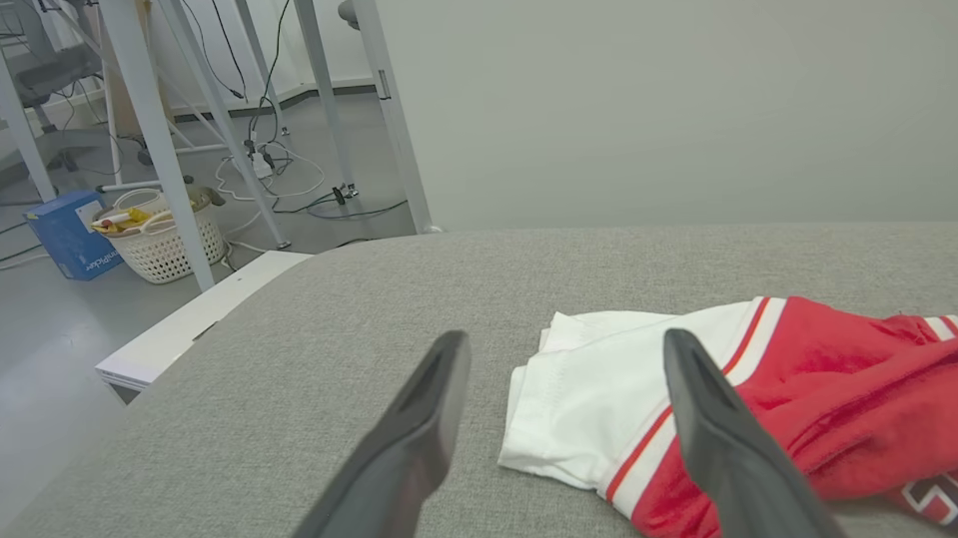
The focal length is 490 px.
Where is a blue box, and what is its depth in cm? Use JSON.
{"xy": [79, 248], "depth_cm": 115.1}
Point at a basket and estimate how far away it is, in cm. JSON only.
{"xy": [150, 246], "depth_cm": 105.8}
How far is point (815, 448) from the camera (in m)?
0.167
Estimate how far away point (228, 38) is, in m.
2.119
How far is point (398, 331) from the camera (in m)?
0.305
